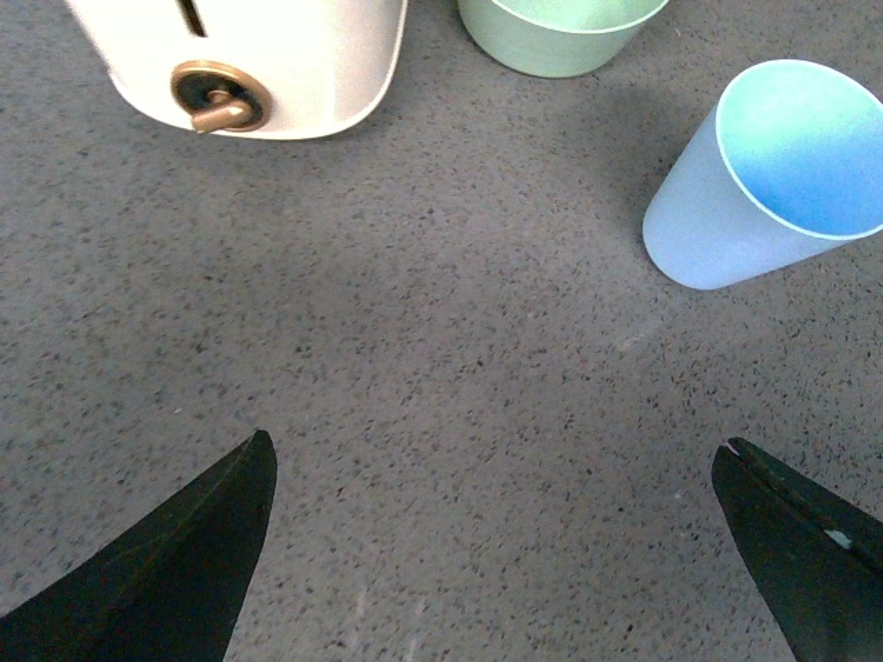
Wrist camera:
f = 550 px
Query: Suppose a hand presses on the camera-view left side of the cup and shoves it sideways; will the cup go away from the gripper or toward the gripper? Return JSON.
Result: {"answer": "away from the gripper"}
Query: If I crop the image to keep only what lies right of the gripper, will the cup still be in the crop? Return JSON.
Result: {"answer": "yes"}
